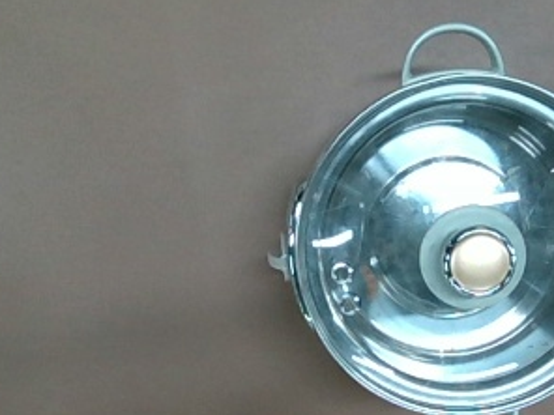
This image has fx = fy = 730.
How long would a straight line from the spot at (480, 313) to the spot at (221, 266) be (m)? I'd say 0.227 m.
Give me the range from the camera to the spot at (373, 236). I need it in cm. Somewhere near 58.2 cm.
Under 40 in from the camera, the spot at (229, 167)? yes
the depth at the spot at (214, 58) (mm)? Roughly 637 mm from the viewpoint.
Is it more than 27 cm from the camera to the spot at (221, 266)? yes
